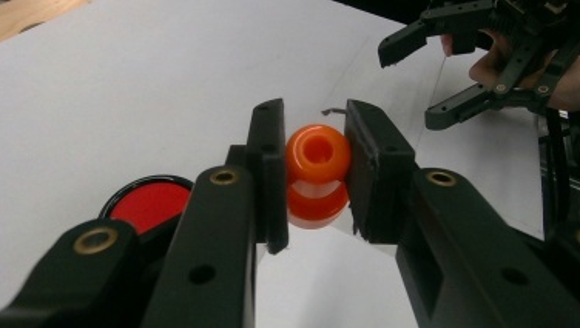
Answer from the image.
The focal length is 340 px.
Which of the two, the surface at (195, 40) or the surface at (276, 199), is further from the camera? Tell me briefly.
The surface at (195, 40) is farther.
As seen in the photo, which lies farther from the camera: the surface at (421, 259) or the surface at (394, 96)? Tell me briefly.
That's the surface at (394, 96).
So how far away from us is the surface at (437, 256) in this picture? Tell me briefly.
Maybe 6.5 centimetres.
How far off is the surface at (330, 143) from whoever took this picture? Tell me briefly.
It's about 10.3 centimetres away.
